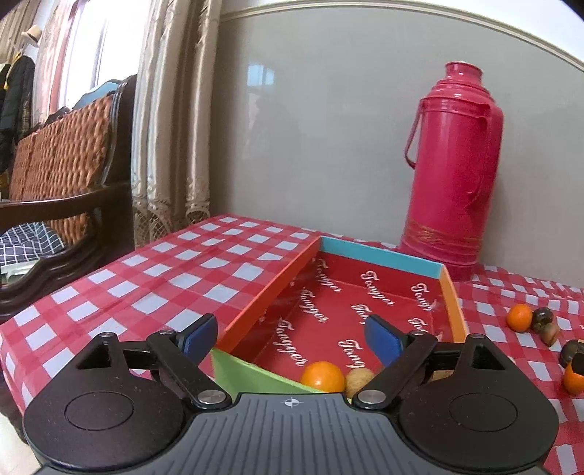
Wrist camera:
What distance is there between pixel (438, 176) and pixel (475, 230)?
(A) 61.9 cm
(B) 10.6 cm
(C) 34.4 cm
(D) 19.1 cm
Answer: (B)
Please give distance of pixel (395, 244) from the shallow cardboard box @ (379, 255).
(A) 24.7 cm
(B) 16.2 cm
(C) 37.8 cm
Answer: (A)
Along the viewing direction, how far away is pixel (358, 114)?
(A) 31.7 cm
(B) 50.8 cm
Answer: (B)
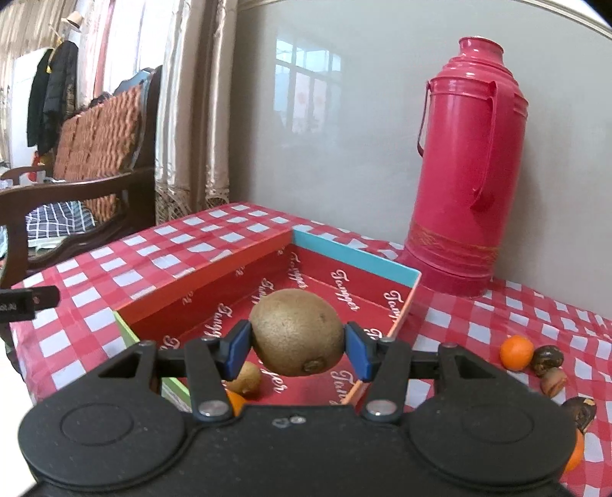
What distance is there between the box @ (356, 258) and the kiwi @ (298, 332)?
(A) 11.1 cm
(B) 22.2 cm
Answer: (B)
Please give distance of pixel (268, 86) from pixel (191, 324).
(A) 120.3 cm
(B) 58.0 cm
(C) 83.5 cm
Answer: (B)
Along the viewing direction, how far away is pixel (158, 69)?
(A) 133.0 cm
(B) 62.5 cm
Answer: (B)
